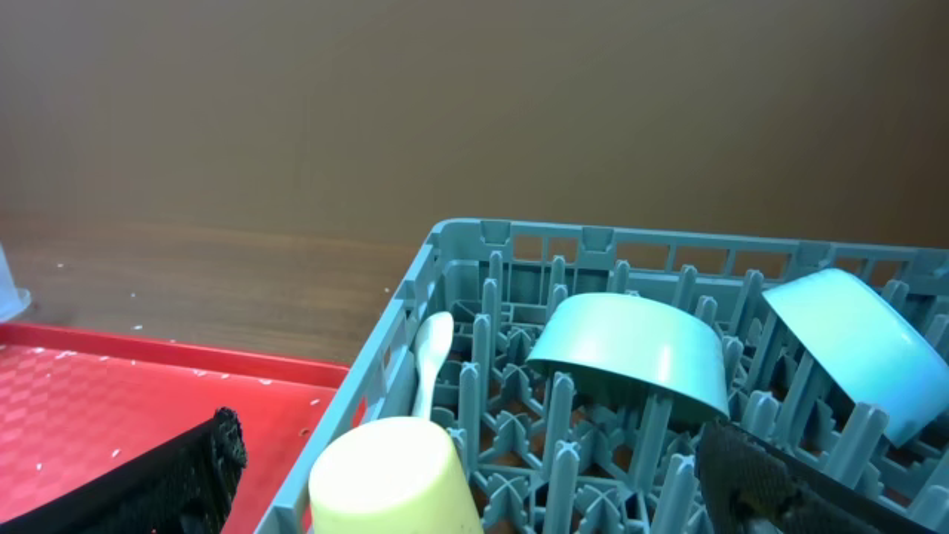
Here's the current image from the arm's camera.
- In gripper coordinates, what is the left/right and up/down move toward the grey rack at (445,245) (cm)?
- 2.5 centimetres left; 9.5 centimetres down
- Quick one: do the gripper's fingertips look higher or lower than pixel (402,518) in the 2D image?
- higher
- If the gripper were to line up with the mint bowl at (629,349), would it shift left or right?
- right
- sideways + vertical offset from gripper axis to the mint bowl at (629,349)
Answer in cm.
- 8.1 centimetres right; 7.1 centimetres down
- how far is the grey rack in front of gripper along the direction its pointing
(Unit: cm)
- 33.5 centimetres
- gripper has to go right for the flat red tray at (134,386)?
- no
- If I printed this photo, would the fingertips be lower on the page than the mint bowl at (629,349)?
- yes
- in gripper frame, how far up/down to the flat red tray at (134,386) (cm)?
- 17.5 centimetres down
